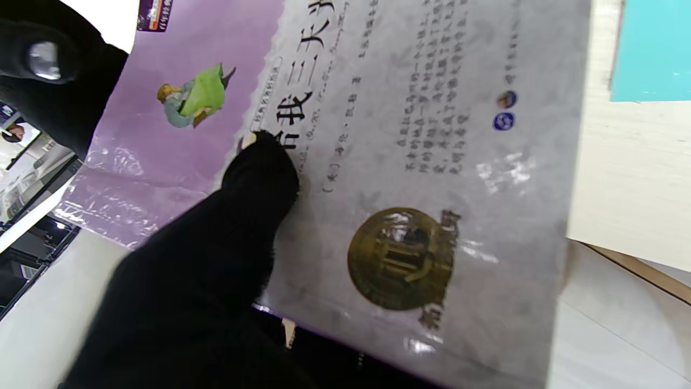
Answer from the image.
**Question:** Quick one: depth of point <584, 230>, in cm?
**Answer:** Around 38.6 centimetres.

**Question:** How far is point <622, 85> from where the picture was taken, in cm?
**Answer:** Close to 22.2 centimetres.

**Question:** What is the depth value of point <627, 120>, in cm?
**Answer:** Around 24.2 centimetres.

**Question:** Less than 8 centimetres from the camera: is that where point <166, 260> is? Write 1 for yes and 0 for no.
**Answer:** 1

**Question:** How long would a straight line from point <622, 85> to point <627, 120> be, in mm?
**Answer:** Roughly 38 millimetres.

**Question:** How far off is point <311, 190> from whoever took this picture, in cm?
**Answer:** The depth is 10.5 centimetres.

